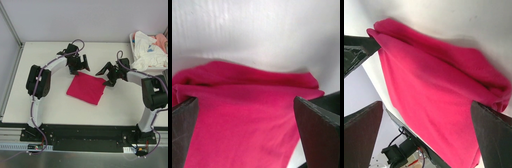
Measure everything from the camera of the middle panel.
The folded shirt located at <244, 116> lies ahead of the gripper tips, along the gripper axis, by 2 centimeters.
